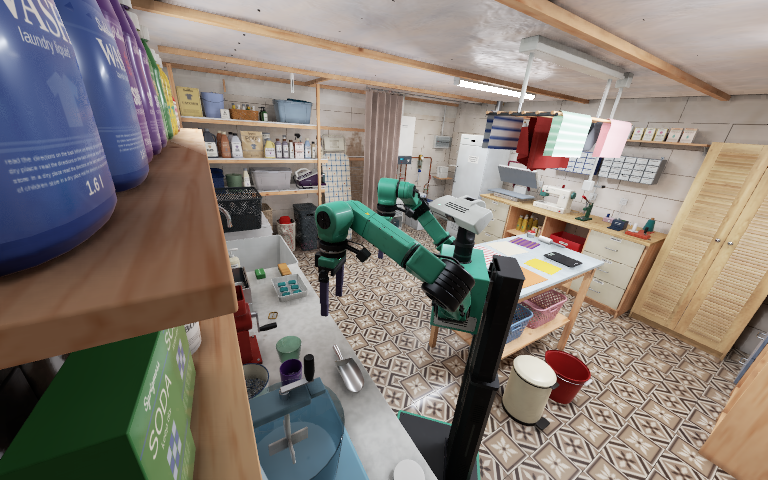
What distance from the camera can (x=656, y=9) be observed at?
102.1cm

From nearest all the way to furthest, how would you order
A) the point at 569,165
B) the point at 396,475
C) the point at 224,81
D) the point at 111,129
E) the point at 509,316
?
the point at 111,129
the point at 396,475
the point at 509,316
the point at 224,81
the point at 569,165

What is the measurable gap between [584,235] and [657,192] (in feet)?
2.79

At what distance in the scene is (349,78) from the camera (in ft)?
9.84

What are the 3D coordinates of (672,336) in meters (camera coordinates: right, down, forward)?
(2.862, 0.957, 2.770)

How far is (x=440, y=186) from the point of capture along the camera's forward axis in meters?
5.60

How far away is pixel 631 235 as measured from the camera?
2.81m

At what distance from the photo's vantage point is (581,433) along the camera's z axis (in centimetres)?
178.8

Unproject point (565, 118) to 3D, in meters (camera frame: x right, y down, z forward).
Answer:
(0.910, -0.609, 1.399)

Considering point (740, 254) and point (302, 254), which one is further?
point (302, 254)

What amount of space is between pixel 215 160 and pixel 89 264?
11.822 feet

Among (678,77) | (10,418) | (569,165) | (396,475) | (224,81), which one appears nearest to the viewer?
(10,418)

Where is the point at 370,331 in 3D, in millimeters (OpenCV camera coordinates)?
(-123, 830, 2534)

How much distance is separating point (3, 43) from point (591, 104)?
14.679 feet

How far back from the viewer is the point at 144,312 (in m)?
0.12

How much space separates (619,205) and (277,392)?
4.07 meters

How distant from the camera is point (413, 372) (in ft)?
7.03

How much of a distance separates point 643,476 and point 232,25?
10.950ft

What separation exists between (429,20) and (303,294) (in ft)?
4.75

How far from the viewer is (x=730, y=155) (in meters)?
2.29

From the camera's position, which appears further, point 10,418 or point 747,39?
point 747,39

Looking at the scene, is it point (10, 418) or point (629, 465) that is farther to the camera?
point (629, 465)

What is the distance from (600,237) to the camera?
9.784ft
